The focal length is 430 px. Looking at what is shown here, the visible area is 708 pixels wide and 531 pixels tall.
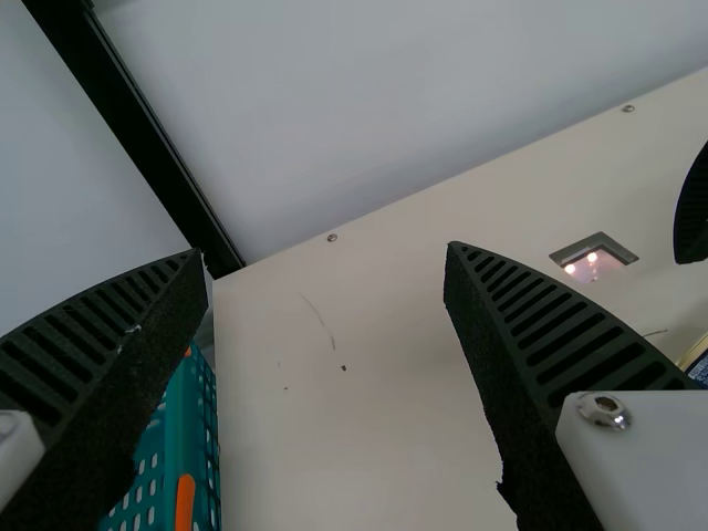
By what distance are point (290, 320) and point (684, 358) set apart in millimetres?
372

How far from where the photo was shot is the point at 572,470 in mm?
64

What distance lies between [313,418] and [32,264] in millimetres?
450

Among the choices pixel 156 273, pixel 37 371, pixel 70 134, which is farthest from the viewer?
pixel 70 134

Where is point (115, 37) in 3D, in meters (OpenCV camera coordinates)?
(-0.259, -0.241, 0.464)

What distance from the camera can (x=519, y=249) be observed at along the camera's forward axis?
0.481m

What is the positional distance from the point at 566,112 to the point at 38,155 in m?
0.739

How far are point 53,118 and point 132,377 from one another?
20.61 inches

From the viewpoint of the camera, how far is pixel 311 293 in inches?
20.72

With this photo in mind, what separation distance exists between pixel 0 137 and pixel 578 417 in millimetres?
620

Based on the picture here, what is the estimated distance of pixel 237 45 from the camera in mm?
504

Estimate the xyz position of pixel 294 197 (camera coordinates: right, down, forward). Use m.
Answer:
(-0.087, -0.090, 0.635)

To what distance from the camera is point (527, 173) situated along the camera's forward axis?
22.81 inches

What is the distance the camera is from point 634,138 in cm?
56.4

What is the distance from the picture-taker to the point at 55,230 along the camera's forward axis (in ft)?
1.819

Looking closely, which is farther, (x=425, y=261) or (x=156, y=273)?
(x=425, y=261)

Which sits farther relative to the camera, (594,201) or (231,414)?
(594,201)

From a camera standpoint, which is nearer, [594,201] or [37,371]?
[37,371]

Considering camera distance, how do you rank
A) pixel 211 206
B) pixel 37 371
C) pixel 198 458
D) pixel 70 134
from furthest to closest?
pixel 211 206 > pixel 70 134 > pixel 198 458 > pixel 37 371

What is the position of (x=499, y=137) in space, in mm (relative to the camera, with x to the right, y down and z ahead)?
(227, -189, 671)

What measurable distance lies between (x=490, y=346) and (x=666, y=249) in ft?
1.405

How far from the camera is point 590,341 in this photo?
85mm

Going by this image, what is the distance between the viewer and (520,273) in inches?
4.22
